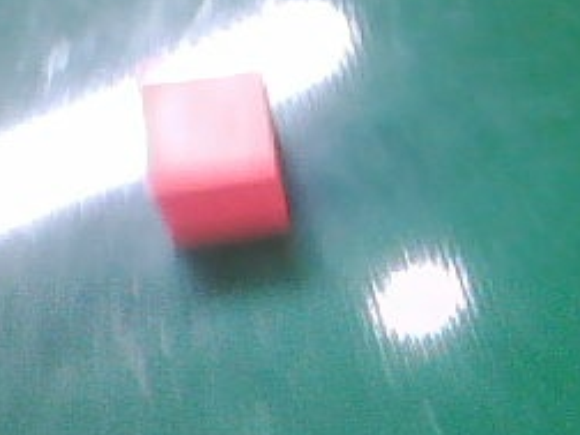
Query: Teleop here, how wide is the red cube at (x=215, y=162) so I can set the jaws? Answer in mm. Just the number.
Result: 37
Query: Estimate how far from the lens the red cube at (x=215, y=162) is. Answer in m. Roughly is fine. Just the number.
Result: 0.32
